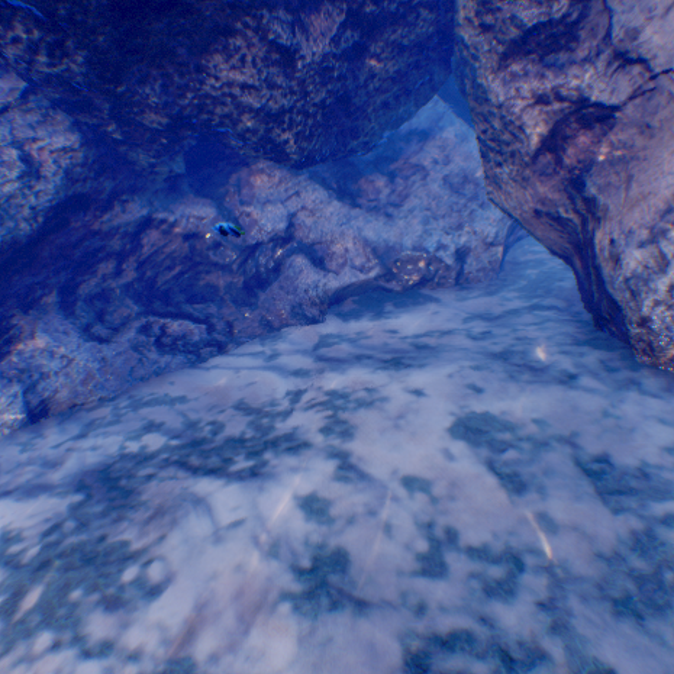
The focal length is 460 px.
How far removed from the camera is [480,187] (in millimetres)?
6927

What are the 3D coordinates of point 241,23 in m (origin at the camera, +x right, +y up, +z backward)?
(-0.87, 2.82, -4.12)

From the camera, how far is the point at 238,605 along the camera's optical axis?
2442 millimetres

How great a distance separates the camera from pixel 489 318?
17.1ft

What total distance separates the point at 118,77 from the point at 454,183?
474 cm

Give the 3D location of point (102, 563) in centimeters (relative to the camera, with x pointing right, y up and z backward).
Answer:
(-145, -139, -280)

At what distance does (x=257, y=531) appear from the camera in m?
2.83

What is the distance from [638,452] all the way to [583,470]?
480mm

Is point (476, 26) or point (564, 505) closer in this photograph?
point (564, 505)

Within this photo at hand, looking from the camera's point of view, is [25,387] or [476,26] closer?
[476,26]

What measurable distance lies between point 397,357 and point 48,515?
127 inches

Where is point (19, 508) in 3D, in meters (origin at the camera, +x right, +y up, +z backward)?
(-2.42, -1.30, -3.42)

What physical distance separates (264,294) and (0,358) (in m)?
3.22

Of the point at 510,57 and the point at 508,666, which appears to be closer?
the point at 508,666

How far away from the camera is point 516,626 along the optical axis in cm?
236

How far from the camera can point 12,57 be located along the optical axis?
3.71m

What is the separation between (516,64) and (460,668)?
15.6ft

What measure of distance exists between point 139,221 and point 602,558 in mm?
5611

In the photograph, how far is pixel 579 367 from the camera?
157 inches

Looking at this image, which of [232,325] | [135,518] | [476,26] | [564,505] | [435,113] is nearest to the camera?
[564,505]

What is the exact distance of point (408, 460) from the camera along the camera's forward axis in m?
3.23

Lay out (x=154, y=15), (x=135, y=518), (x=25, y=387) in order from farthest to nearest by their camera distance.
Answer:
(x=25, y=387), (x=154, y=15), (x=135, y=518)

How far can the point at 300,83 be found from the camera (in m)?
4.66
